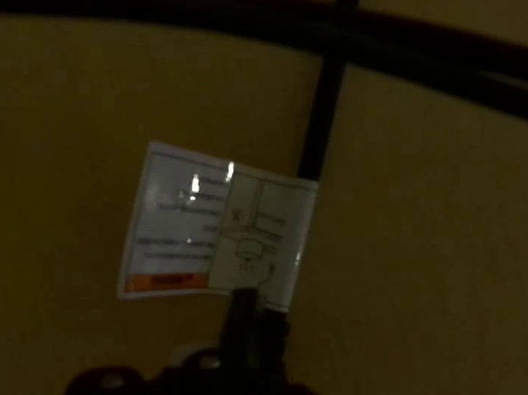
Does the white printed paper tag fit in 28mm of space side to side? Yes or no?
no
